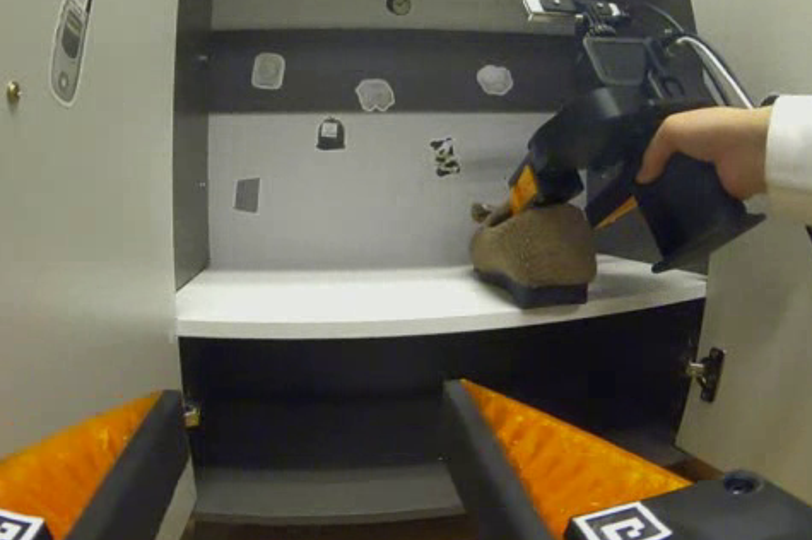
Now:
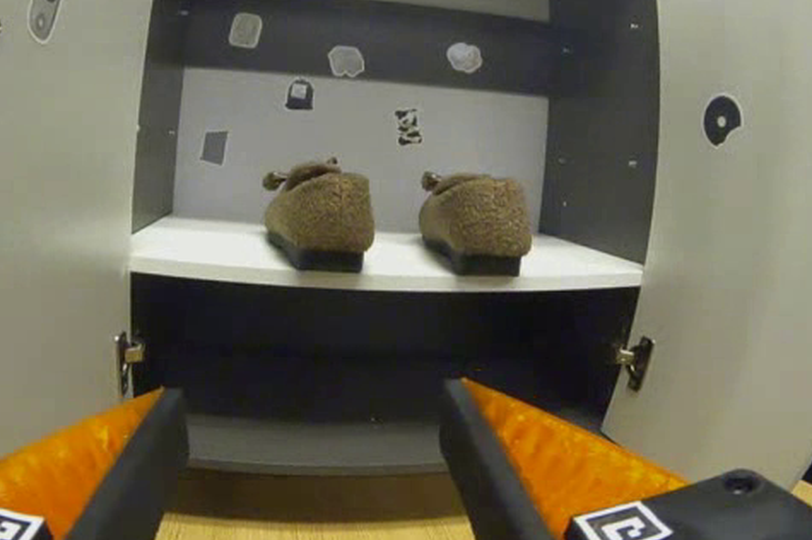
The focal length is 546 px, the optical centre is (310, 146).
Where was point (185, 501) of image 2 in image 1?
out of view
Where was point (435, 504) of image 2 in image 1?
hidden
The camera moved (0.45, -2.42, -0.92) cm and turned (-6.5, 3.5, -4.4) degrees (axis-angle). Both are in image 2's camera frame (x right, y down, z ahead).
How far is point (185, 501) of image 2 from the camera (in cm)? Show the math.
Same point in image 1: out of view, so can't triangulate
Depth by eye ≈ 43.9 cm
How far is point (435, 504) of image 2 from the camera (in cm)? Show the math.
Same point in image 1: hidden, so can't triangulate
Depth by eye ≈ 45.2 cm
